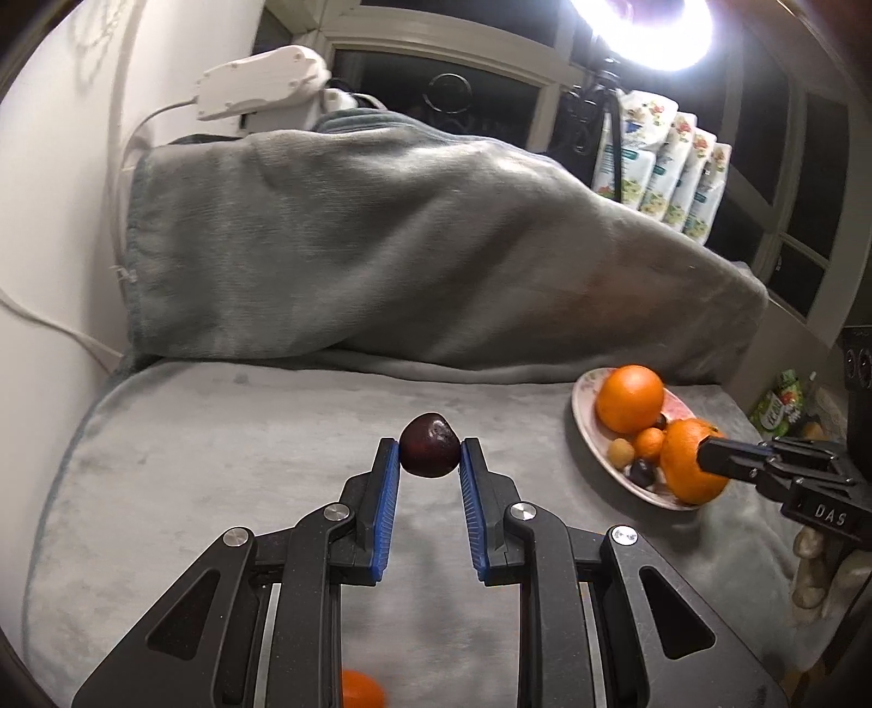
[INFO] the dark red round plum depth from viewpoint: 11.5cm
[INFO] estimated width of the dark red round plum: 2.2cm
